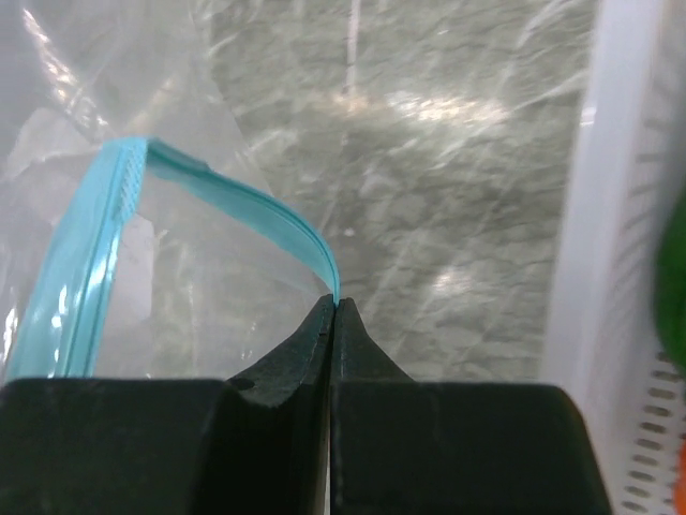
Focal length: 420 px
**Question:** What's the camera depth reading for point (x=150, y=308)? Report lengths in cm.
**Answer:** roughly 34.7 centimetres

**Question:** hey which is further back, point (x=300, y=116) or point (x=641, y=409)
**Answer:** point (x=300, y=116)

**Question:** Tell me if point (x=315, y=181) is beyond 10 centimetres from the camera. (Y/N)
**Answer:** Y

